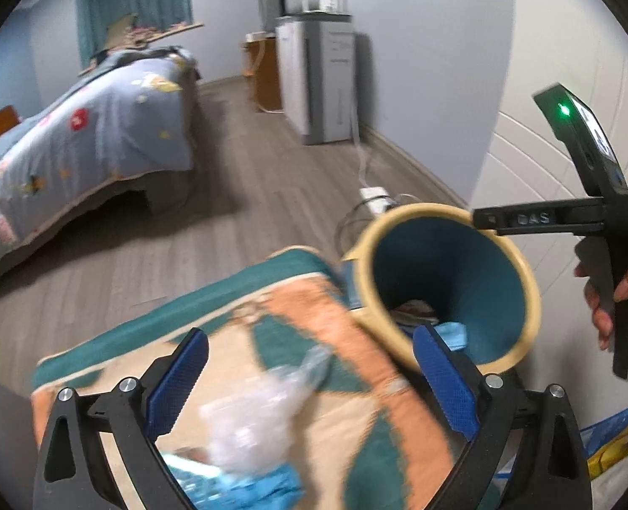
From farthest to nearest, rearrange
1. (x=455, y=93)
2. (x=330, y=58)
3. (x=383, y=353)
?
(x=330, y=58) > (x=455, y=93) > (x=383, y=353)

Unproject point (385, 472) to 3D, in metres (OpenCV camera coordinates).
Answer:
(0.064, 0.193, 0.163)

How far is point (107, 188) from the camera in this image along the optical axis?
24.87 inches

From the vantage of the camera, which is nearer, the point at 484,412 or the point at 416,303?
the point at 484,412

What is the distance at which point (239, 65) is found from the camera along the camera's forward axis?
238.8 cm

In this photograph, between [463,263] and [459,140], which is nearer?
[463,263]

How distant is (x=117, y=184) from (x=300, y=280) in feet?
2.474

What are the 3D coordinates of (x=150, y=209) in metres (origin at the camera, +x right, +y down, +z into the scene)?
(-0.585, -0.163, 0.791)

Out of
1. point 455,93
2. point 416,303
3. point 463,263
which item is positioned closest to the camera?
point 463,263

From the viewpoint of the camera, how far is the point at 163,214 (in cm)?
80.2

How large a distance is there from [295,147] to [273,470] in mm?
1135

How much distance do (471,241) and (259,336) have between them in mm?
339

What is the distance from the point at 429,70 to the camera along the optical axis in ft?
1.924

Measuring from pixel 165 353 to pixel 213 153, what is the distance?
3.559 feet

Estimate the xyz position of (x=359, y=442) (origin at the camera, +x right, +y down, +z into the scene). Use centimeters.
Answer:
(4.1, 16.8, 18.6)

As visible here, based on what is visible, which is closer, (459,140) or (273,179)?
(459,140)

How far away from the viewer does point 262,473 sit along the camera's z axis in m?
0.148

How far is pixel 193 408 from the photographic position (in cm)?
21.4

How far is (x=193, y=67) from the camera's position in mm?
1241

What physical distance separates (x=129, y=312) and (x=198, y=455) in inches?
20.66

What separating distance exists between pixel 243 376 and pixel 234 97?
2310 mm

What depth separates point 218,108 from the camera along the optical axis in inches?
65.21

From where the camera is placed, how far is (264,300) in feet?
0.930
